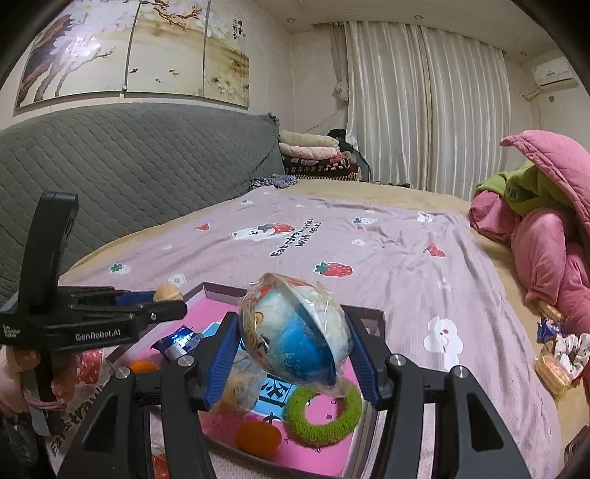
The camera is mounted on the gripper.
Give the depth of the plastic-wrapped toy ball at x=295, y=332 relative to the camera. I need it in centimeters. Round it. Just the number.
9
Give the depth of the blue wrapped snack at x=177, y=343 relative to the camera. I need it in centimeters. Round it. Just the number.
24
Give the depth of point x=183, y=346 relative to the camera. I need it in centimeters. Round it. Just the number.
23
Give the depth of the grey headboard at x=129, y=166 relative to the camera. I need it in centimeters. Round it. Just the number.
65
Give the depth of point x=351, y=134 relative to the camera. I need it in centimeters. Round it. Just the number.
227
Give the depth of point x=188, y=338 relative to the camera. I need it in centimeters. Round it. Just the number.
25
